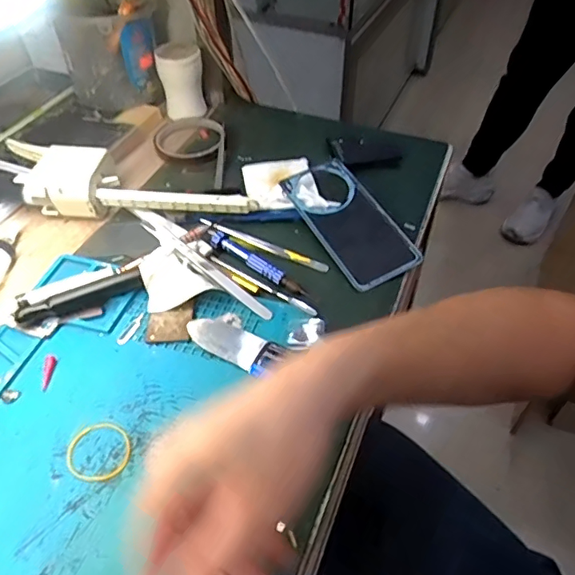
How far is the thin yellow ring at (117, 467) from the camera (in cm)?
35.4
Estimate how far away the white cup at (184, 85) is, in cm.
64.4
